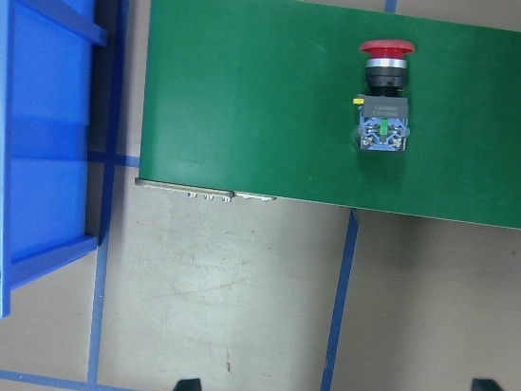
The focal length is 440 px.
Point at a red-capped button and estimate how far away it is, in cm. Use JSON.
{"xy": [381, 47], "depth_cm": 32.5}
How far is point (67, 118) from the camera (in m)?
0.371
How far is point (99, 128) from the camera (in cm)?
41.3
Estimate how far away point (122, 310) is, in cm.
44.2
